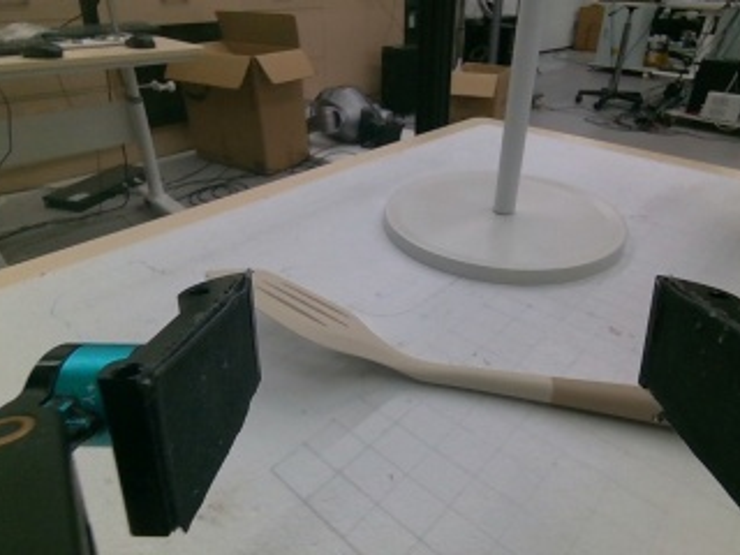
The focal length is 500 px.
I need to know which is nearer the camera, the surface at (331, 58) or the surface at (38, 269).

surface at (38, 269)

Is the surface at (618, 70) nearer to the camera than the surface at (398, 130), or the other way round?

surface at (398, 130)

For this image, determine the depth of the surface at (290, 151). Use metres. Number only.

2.39

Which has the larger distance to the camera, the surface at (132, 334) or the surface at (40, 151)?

surface at (40, 151)

